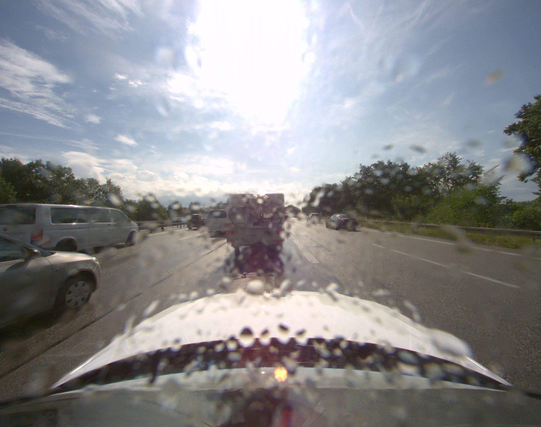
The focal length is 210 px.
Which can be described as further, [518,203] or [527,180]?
[527,180]

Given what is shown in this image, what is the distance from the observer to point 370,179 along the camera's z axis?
1210 inches

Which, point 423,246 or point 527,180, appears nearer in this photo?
point 423,246

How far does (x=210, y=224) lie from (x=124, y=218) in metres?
5.89

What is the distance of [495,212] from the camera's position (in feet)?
42.1

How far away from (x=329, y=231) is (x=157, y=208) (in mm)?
60482

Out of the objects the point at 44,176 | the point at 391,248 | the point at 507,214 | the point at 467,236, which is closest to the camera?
the point at 391,248

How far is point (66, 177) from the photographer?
3969 centimetres

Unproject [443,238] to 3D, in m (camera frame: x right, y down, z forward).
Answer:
(10.21, 1.46, 12.09)

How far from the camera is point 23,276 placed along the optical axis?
2.58 metres

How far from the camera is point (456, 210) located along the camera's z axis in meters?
14.9

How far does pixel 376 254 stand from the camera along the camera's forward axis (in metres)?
7.55

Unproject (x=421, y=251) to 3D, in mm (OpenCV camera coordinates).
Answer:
(5818, 1451, 7919)

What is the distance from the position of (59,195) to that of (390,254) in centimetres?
4663

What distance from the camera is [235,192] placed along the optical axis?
358 inches

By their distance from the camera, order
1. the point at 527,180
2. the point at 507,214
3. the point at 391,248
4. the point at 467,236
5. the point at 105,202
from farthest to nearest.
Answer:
the point at 105,202 > the point at 527,180 > the point at 507,214 > the point at 467,236 > the point at 391,248

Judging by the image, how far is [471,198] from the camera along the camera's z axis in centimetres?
1385

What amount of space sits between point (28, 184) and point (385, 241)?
4920 cm

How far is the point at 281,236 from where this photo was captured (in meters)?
7.48

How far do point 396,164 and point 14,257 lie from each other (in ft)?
108

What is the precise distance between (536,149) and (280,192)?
19.0 metres

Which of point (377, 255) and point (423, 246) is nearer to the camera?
point (377, 255)

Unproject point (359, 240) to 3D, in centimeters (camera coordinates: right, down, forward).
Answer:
(489, 149, 1127)
